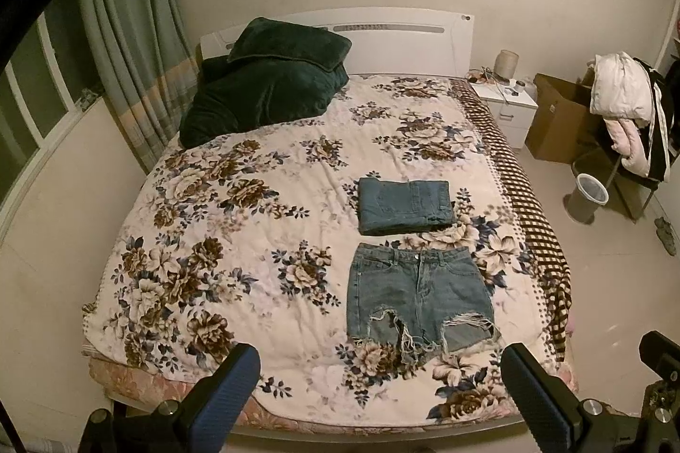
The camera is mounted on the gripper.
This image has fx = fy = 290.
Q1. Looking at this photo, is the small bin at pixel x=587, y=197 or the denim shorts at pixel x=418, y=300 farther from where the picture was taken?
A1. That would be the small bin.

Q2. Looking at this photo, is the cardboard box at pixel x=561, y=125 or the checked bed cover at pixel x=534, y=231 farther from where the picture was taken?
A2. That would be the cardboard box.

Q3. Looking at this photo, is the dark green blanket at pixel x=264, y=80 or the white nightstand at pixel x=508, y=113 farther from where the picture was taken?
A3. That would be the white nightstand.

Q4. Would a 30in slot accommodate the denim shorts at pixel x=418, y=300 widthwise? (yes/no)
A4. yes

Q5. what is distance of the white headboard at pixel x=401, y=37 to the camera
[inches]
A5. Estimated at 57.7in.

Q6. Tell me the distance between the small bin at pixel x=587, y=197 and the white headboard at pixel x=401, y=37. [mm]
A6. About 1544mm, straight-line.

